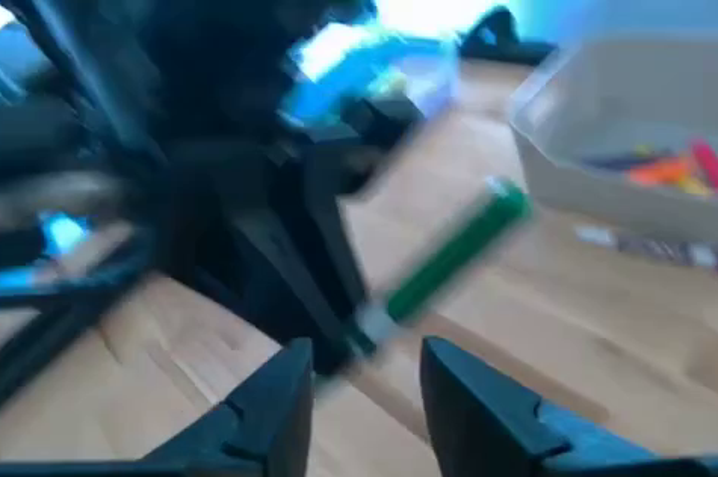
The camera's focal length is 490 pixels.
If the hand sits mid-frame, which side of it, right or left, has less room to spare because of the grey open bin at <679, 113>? right
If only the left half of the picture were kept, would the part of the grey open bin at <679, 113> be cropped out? yes
